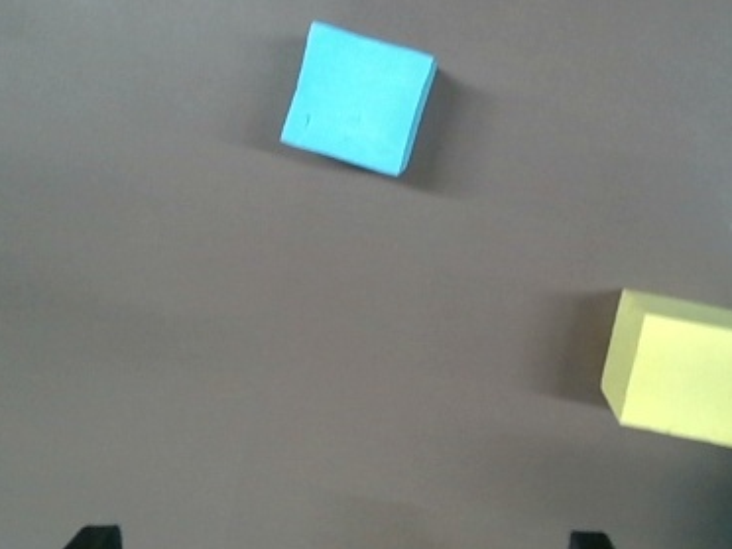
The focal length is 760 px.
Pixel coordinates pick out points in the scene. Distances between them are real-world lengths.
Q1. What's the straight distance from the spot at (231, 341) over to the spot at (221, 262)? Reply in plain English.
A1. Estimated: 0.048 metres.

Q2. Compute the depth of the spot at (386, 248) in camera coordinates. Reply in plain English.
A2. The camera is 0.444 metres from the spot at (386, 248).

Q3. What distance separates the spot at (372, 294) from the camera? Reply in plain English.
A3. It's about 0.450 metres away.

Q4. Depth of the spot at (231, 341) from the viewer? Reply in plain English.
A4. It's 0.466 metres away.

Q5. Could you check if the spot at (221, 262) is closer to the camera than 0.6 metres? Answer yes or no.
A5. yes

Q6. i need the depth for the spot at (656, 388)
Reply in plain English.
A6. The spot at (656, 388) sits about 0.378 metres away.

